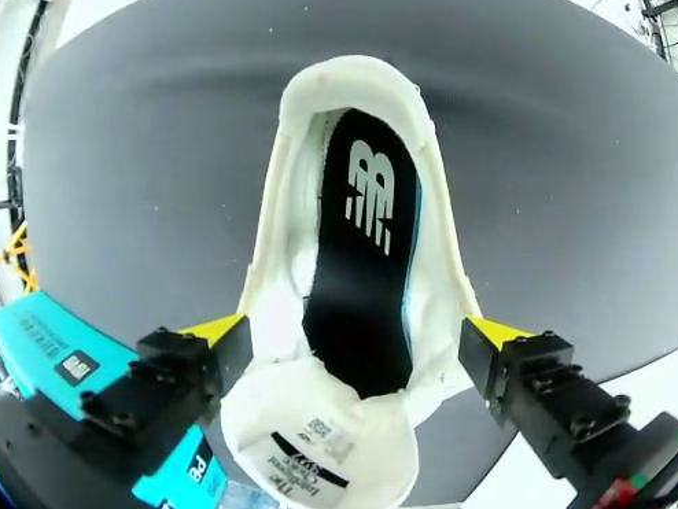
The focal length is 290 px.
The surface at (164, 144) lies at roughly 20 centimetres from the camera.
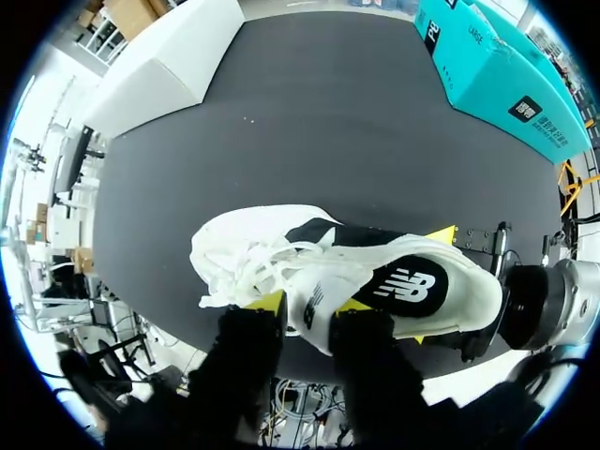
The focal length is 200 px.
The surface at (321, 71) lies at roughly 23 centimetres from the camera.
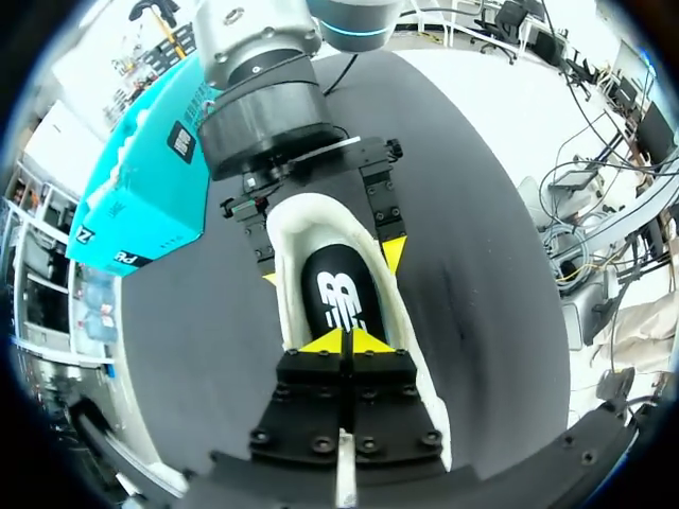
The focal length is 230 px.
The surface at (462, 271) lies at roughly 20 centimetres from the camera.
